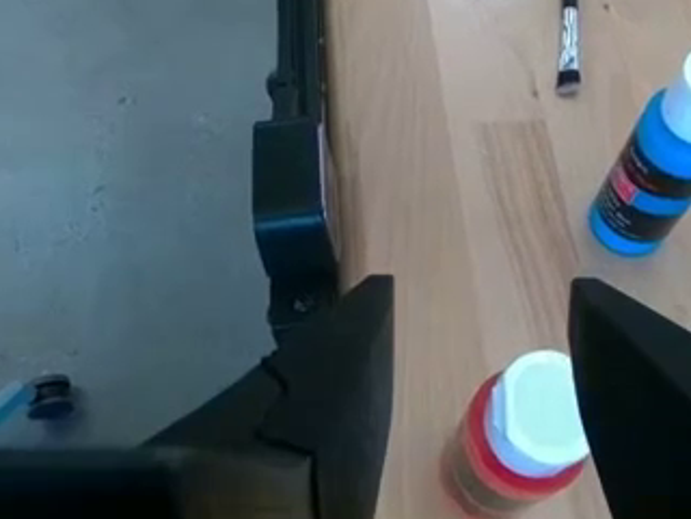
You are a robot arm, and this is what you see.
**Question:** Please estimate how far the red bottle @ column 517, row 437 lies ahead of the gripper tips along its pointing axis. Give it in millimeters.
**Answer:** approx. 34 millimeters

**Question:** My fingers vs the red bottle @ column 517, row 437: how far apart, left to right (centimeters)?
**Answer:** 1.0 centimeters to the right

